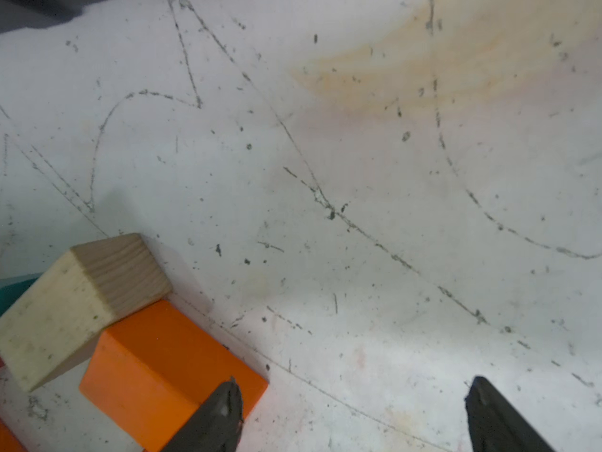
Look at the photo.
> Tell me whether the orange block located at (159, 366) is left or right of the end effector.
left
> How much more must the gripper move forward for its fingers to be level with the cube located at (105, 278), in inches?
1.3
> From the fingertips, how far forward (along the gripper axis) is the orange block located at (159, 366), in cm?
1.9
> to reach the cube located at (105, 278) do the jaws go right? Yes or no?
No
